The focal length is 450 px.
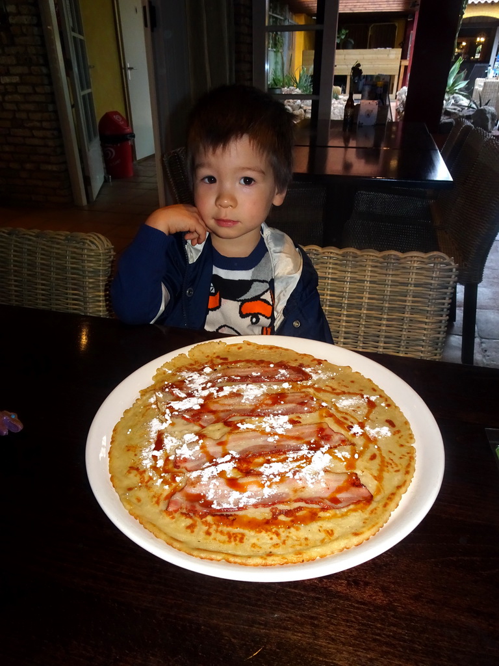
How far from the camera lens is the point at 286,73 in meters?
4.53

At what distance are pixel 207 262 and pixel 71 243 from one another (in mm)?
417

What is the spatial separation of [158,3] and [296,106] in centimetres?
159

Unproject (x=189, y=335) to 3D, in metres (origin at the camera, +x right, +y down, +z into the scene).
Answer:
(-0.14, 0.01, 1.06)

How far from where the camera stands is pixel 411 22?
12555 mm

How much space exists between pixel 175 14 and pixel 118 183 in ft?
7.92

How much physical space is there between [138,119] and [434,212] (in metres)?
5.53

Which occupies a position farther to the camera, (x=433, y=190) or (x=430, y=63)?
(x=430, y=63)

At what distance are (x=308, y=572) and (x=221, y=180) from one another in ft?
3.04

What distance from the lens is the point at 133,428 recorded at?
2.51 feet

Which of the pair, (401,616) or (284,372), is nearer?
(401,616)

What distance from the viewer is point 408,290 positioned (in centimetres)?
123

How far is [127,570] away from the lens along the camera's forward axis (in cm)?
55

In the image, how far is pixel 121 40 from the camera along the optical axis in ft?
20.6

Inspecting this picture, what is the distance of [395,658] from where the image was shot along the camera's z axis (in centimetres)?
46

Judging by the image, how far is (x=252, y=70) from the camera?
15.6 feet

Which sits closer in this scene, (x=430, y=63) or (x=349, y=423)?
(x=349, y=423)

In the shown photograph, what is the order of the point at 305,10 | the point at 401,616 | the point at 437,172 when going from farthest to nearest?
the point at 305,10 → the point at 437,172 → the point at 401,616

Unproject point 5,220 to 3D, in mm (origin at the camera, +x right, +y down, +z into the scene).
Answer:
(-2438, -1120, 4449)

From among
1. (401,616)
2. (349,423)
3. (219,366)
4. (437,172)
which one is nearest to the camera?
(401,616)

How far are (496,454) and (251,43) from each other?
16.9ft

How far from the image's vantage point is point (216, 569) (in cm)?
51

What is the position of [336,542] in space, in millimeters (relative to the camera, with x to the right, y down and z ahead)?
(110, 265, 564)
